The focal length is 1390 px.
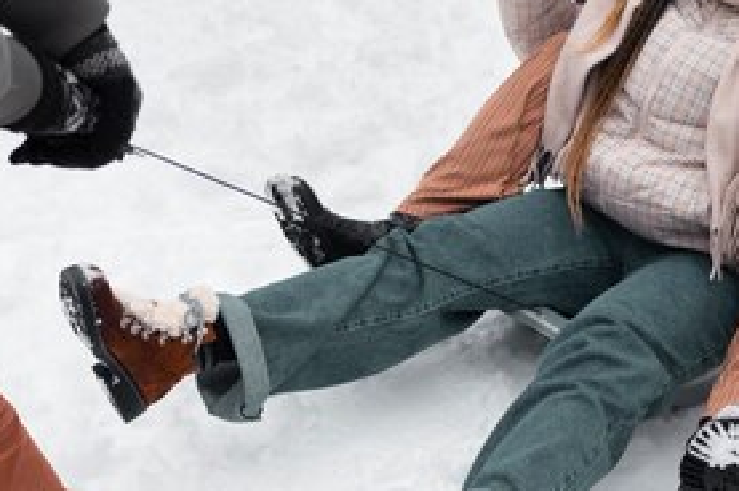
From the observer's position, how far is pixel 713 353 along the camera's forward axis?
98.3 inches

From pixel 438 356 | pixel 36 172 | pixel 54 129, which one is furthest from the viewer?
pixel 36 172

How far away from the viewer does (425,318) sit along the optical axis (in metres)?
2.61

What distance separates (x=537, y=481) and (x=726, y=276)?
2.01 ft

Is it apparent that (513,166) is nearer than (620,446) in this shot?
No

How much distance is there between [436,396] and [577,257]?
15.0 inches

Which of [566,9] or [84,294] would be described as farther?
[566,9]

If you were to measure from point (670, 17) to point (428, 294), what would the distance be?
0.70 metres

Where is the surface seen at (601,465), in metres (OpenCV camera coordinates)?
(0.39, 0.37, 2.31)

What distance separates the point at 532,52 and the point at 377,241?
0.58m

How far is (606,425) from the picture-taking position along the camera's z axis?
2.31m

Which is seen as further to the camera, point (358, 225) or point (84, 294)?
point (358, 225)

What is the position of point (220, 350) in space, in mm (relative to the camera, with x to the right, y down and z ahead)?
(-264, 187, 2478)

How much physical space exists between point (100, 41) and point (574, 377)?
3.22ft

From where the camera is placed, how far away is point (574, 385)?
7.67ft

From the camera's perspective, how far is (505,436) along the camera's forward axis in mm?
2316

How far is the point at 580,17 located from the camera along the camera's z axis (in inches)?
108

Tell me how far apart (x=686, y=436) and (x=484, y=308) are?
1.46 feet

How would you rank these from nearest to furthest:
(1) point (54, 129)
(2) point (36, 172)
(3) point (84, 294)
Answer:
(1) point (54, 129)
(3) point (84, 294)
(2) point (36, 172)

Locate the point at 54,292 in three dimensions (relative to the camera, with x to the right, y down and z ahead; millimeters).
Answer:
(-670, 99, 2983)

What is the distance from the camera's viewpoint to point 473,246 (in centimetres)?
266

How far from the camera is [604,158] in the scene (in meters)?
2.65

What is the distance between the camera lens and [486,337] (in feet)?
9.18
